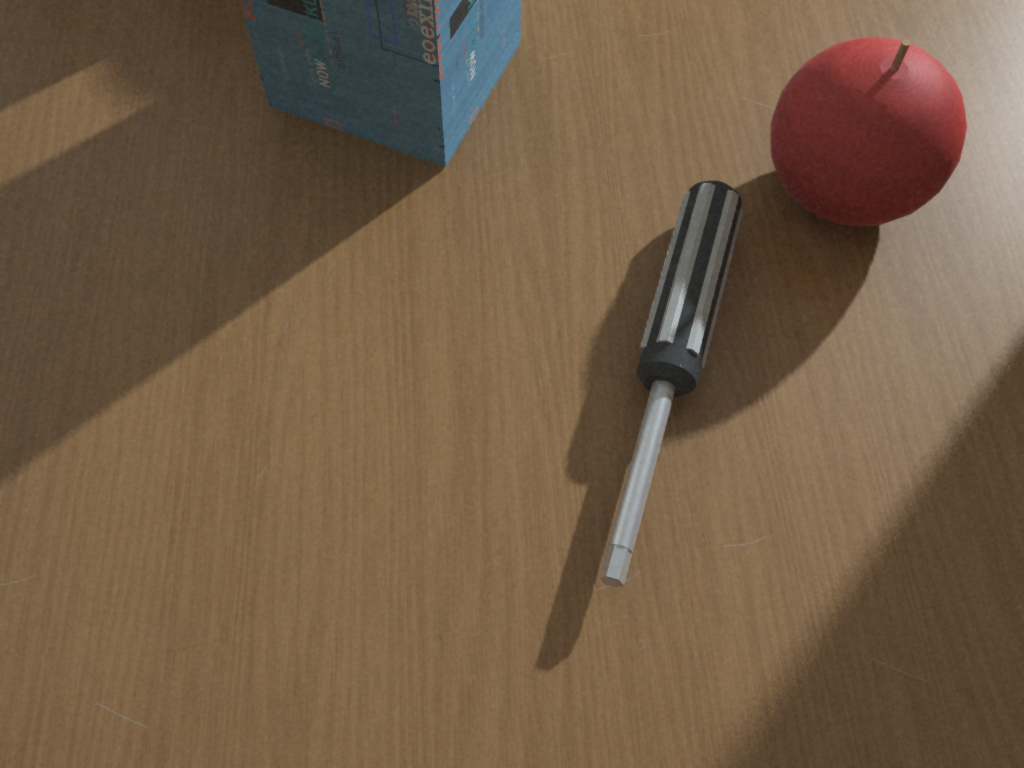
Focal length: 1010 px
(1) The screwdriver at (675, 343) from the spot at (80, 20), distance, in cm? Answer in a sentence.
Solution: They're about 27.0 cm apart.
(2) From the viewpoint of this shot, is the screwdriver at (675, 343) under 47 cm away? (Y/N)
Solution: Y.
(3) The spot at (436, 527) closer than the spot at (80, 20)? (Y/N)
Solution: Y.
